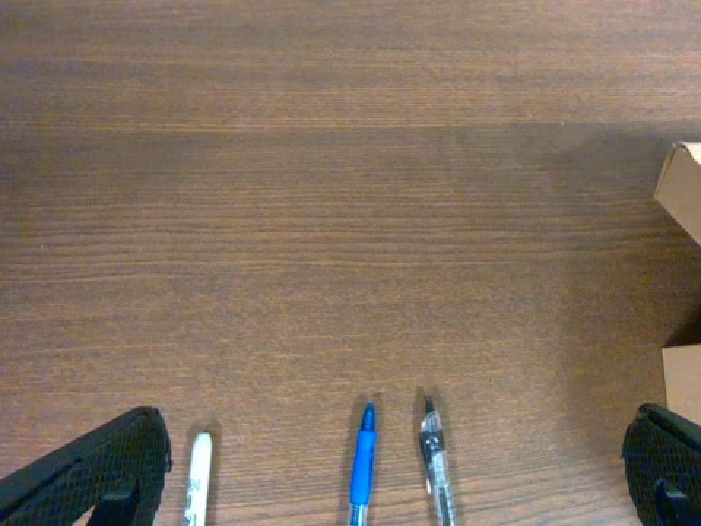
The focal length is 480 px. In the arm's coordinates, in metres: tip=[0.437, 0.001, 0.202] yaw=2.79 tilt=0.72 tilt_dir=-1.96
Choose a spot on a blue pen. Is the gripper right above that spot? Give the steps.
Blue pen: pixel (362, 474)
Going straight down, the gripper lands at: (391, 405)
Gap right in the image ~ -0.017 m
Gap up in the image ~ -0.039 m
Image right, in the arm's axes = (cos(yaw), sin(yaw)) = (cos(2.79), sin(2.79)) = (-0.939, 0.344)
Image up, in the arm's axes = (-sin(yaw), cos(yaw)) = (-0.344, -0.939)
Move = gap right * image right + gap up * image up = -0.017 * (-0.939, 0.344) + (-0.039) * (-0.344, -0.939) = (0.029, 0.031) m
Goal = tip + move = (0.437, 0.001) + (0.029, 0.031) = (0.466, 0.032) m
Distance to move = sqrt(0.029**2 + 0.031**2) = 0.042 m
Lined up (within 0.02 m)? 0.042 >= 0.02, so no
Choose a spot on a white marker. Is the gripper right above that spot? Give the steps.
White marker: pixel (200, 468)
Going straight down, the gripper lands at: (391, 405)
Gap right in the image ~ -0.112 m
Gap up in the image ~ -0.037 m
Image right, in the arm's axes = (cos(yaw), sin(yaw)) = (cos(2.79), sin(2.79)) = (-0.939, 0.344)
Image up, in the arm's axes = (-sin(yaw), cos(yaw)) = (-0.344, -0.939)
Move = gap right * image right + gap up * image up = -0.112 * (-0.939, 0.344) + (-0.037) * (-0.344, -0.939) = (0.118, -0.004) m
Goal = tip + move = (0.437, 0.001) + (0.118, -0.004) = (0.555, -0.003) m
Distance to move = sqrt(0.118**2 + (-0.004)**2) = 0.118 m
Lined up (within 0.02 m)? 0.118 >= 0.02, so no
